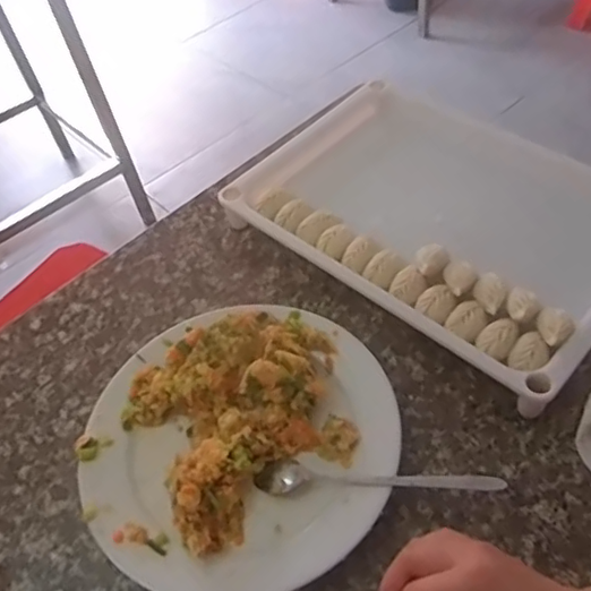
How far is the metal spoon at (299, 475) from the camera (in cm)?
47.0
